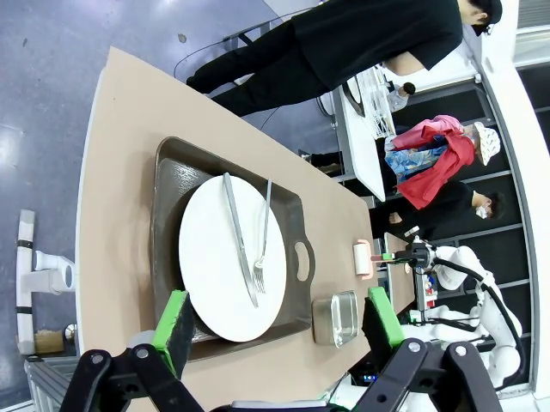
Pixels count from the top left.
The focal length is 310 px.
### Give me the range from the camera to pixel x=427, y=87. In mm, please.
The z-distance from the camera to pixel x=427, y=87 is 4553 millimeters.

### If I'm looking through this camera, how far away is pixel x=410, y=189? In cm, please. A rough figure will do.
Pixel x=410, y=189 lies at roughly 188 centimeters from the camera.

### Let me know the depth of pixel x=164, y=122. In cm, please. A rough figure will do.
In camera coordinates, pixel x=164, y=122 has a depth of 42 centimeters.

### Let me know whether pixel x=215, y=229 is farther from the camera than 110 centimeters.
No

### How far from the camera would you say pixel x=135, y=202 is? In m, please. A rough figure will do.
From the lens, pixel x=135, y=202 is about 0.35 meters away.

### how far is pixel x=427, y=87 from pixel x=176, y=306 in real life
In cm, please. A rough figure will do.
The direct distance between pixel x=176, y=306 and pixel x=427, y=87 works out to 556 centimeters.

